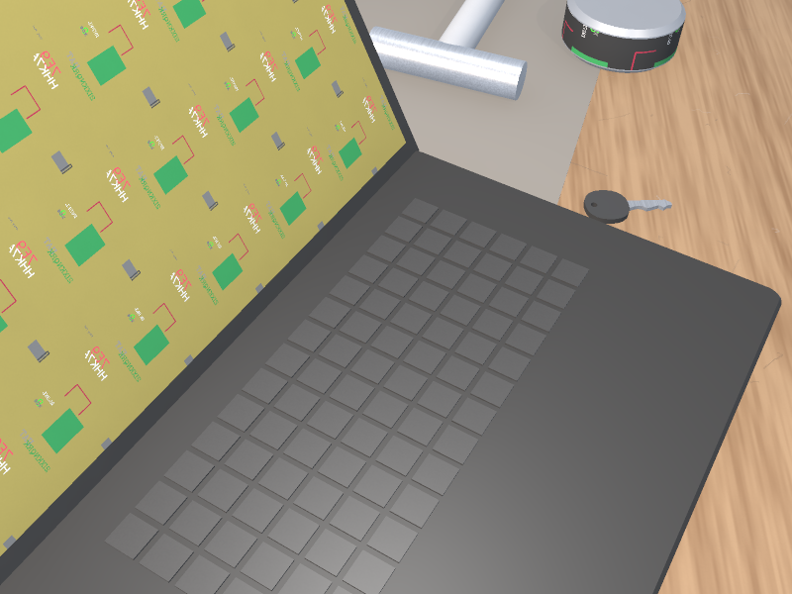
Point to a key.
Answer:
(617, 206)

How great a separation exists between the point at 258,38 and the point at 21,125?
0.144 metres

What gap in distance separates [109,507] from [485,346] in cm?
19.5

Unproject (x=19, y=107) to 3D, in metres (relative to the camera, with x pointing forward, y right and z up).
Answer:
(0.385, -0.154, 0.078)

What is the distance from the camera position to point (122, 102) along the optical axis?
0.423 meters

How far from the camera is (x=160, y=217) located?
0.440m

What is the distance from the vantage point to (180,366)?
17.70 inches

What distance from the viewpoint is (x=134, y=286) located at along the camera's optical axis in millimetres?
429

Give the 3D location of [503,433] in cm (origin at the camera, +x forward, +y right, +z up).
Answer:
(44.2, 5.1, -6.4)

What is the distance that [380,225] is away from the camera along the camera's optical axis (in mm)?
539

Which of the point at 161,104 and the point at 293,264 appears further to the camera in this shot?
the point at 293,264

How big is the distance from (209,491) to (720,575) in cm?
22.6

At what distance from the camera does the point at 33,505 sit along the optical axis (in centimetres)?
39.2

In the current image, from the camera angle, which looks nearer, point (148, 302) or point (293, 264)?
point (148, 302)

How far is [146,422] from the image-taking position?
0.435 metres

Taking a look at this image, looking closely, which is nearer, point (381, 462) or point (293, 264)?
point (381, 462)

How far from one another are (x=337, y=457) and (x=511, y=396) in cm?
9.1

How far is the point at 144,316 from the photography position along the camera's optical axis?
0.433m

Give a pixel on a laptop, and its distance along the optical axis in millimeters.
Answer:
(322,331), 481 millimeters
